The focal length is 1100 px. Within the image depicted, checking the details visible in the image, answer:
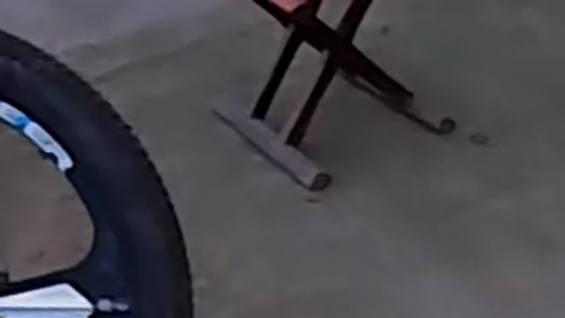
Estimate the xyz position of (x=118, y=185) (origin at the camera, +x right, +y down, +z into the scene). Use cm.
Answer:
(-14.5, 2.4, 99.5)

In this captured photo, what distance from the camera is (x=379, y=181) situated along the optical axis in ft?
5.16

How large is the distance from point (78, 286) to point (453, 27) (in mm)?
998

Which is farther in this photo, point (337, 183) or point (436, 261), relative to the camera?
point (337, 183)

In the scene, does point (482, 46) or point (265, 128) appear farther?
point (482, 46)

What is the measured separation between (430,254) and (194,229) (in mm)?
340

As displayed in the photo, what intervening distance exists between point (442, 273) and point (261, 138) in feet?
1.33

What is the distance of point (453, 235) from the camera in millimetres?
1357

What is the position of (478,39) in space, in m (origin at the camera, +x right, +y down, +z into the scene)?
(0.330, -0.202, 1.837)

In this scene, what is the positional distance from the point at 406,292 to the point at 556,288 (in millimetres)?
180

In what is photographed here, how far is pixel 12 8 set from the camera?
2.14 meters

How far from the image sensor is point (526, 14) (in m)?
1.84

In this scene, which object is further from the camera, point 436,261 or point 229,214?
point 229,214

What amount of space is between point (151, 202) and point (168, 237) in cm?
3.4

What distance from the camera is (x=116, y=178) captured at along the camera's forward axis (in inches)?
39.12

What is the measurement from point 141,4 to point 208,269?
3.317 ft

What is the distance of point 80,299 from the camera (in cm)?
103.3

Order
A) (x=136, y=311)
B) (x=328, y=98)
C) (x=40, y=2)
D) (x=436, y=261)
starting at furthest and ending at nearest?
1. (x=40, y=2)
2. (x=328, y=98)
3. (x=436, y=261)
4. (x=136, y=311)

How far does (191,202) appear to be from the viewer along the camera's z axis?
154.4 cm

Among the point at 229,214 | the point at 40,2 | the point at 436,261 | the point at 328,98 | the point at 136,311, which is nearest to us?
the point at 136,311

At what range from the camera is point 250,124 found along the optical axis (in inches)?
65.26

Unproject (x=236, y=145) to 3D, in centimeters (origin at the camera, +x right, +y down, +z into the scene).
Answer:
(-6.7, -2.0, 162.9)

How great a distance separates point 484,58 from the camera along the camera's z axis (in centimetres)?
183.6
